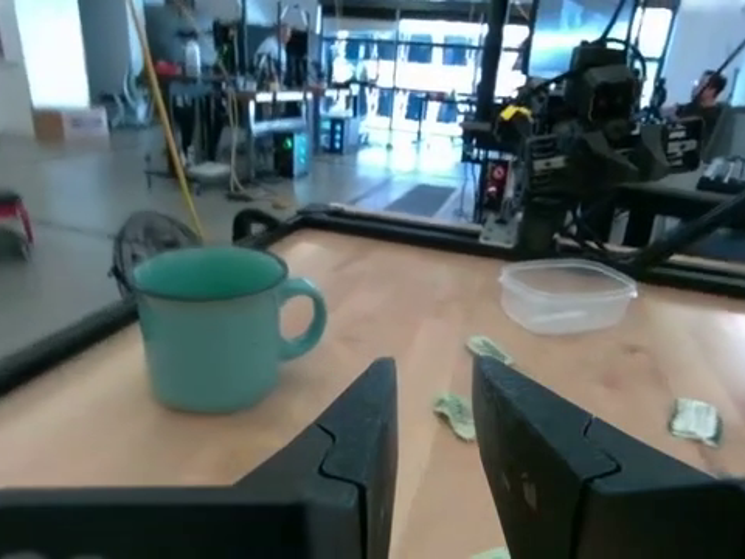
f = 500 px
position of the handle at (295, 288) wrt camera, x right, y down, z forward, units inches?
(-2.7, 0.1, 15.4)

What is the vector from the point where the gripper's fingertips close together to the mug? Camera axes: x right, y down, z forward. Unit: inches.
(-4.5, 1.5, 9.5)

